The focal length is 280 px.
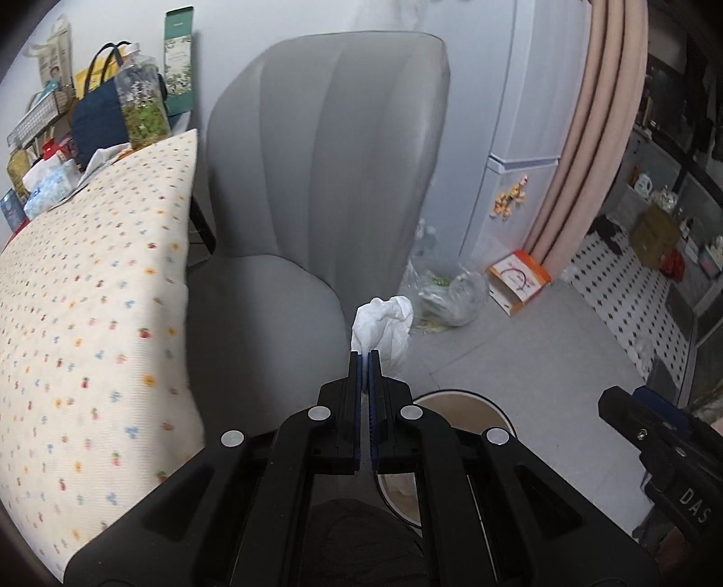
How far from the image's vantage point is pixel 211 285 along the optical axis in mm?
527

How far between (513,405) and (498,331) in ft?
0.999

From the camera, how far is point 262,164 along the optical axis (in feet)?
1.544

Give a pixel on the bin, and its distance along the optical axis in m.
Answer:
[457, 395], 0.424 m

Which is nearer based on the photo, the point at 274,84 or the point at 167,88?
the point at 274,84

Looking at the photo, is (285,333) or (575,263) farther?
(575,263)

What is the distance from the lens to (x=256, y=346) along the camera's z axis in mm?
448

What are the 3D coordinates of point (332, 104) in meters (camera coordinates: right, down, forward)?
(-0.044, -0.286, 0.361)

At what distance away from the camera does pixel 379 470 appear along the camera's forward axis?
0.219ft

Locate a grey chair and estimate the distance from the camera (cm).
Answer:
(326, 149), 39.7 cm

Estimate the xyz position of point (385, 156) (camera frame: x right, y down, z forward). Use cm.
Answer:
(2.7, -14.9, 28.8)

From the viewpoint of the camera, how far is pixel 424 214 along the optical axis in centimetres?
106.6

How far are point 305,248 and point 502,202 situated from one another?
2.121ft

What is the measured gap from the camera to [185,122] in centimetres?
47.5

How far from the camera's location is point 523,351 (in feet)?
3.025

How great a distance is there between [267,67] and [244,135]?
5.66 inches

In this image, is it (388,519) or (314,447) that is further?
(388,519)

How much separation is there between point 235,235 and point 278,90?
1.037ft

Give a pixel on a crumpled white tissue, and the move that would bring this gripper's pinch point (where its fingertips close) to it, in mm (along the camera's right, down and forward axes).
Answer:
(384, 323), offset (13, -17, 14)

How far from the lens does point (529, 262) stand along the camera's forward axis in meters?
1.087
